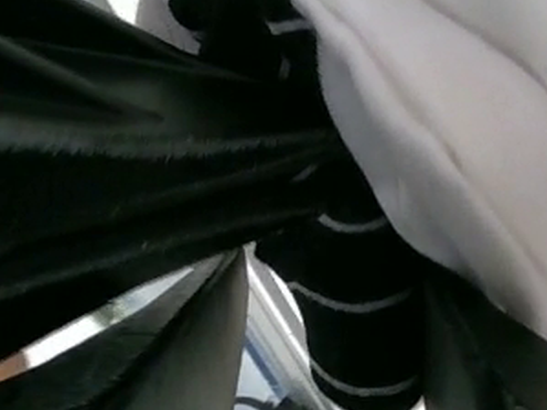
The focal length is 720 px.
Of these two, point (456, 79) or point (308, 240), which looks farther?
point (308, 240)

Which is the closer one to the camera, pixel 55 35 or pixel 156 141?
pixel 156 141

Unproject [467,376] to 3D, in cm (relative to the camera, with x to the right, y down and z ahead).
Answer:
(2.4, 2.1, 8.7)

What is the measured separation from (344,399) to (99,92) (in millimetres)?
77

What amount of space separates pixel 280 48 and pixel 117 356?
0.053m

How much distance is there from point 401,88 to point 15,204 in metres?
0.051

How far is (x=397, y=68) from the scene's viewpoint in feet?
0.319

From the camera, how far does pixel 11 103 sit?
9.1 cm

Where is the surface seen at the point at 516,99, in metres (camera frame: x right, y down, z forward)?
(0.033, -0.014, 0.095)

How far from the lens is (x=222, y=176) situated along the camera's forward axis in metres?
0.100

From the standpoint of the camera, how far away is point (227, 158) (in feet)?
0.327

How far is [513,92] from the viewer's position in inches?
3.74

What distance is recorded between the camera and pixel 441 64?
9.7 centimetres

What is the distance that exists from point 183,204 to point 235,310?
0.046 m

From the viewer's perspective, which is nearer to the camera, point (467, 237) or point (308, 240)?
point (467, 237)

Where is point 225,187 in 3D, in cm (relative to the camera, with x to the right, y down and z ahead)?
(-0.6, -0.3, 10.1)

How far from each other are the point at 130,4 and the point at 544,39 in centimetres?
14.5

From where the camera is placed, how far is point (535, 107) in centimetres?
9.5

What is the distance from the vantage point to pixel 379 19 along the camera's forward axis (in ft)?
0.328

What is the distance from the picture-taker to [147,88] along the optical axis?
0.108m
